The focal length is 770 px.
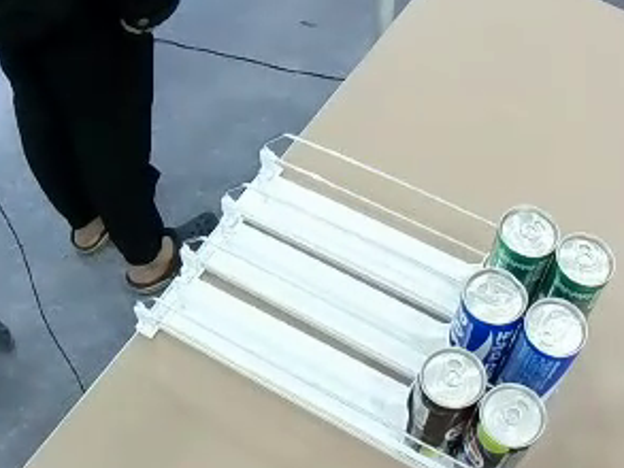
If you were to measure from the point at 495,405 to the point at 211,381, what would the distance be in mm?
276

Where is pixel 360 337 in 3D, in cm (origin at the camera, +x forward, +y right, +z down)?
(72.7, 4.8, 9.7)

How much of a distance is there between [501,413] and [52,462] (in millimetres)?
405

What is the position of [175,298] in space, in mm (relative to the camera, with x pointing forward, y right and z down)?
(751, -135, 64)

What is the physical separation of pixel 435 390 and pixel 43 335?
1.39 meters

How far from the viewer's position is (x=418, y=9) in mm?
1015

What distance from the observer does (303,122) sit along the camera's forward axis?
2.16 meters

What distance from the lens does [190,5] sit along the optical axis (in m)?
2.44

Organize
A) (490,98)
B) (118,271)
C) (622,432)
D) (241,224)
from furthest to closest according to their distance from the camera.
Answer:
(118,271) → (490,98) → (241,224) → (622,432)

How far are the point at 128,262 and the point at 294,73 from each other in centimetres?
86.5

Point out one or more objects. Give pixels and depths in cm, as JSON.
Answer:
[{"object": "dispenser", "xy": [335, 260], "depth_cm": 77.8}, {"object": "cans", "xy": [524, 345], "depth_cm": 58.3}]

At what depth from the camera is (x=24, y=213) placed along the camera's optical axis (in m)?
1.95

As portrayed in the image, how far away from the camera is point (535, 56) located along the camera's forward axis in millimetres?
960

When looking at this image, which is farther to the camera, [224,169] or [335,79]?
[335,79]

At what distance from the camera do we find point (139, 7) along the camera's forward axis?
1120 millimetres

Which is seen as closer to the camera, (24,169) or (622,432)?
(622,432)

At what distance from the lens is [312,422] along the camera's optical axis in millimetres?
685

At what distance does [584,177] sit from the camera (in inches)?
33.33
